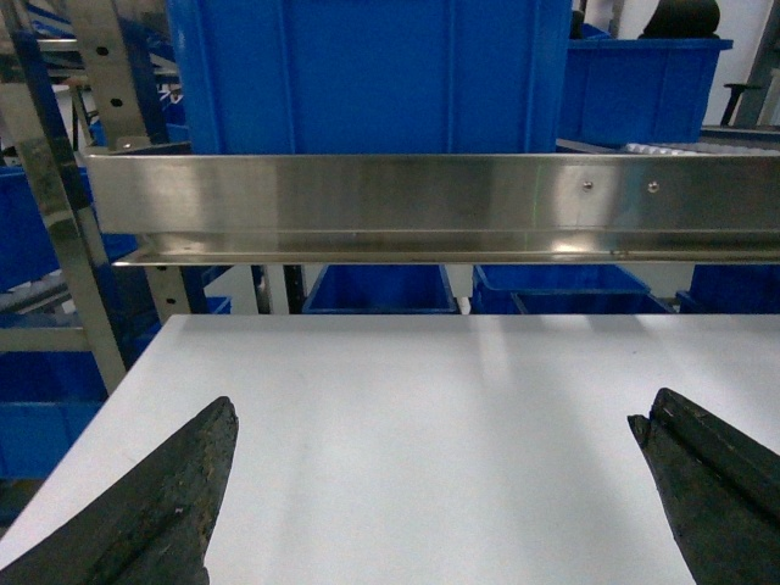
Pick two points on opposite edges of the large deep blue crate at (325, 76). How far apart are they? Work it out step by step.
True size ~ 32.3 cm
Opposite edges: (180, 76), (563, 76)
Size in pixels = 563 - 180 = 383 px
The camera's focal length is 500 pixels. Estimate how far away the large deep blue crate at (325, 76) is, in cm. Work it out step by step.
Distance = focal length * true size / size in pixels = 500 * 32.3 / 383 = 42.2 cm
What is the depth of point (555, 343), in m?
0.500
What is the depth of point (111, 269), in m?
0.631
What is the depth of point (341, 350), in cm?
49.4
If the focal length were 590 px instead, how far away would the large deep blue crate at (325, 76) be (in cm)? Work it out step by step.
Distance = focal length * true size / size in pixels = 590 * 32.3 / 383 = 49.8 cm
